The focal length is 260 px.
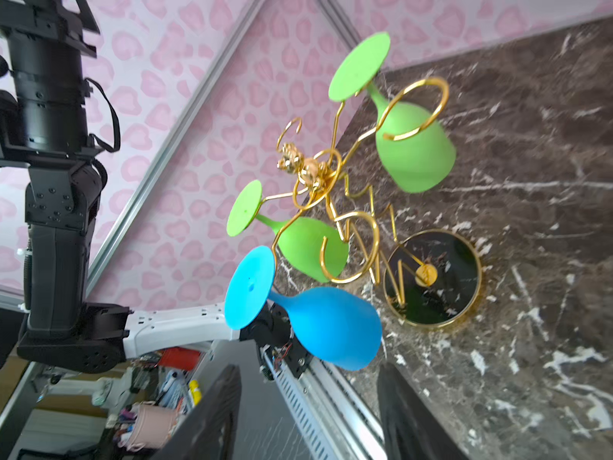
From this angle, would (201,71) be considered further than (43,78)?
Yes

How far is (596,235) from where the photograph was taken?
0.312 meters

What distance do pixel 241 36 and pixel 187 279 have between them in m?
0.649

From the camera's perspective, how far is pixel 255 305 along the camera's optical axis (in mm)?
224

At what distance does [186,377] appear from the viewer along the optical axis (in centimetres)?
86.2

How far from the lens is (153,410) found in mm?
733

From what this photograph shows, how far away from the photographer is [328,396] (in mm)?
474

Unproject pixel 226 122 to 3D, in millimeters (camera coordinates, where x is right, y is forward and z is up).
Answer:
(-225, 726, 283)

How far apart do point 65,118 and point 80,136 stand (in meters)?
0.022

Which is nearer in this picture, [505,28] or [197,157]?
[505,28]

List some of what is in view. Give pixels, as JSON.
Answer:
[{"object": "gold wire wine glass rack", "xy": [318, 175]}]

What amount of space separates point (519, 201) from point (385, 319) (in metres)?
0.270

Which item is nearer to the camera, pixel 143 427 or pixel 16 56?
pixel 16 56

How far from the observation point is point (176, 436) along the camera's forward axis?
2.37 inches

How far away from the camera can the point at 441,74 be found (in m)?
0.628

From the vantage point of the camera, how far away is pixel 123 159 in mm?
637

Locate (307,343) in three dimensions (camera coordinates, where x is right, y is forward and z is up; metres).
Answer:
(0.001, 0.279, -0.116)

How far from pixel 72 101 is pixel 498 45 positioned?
0.750 metres
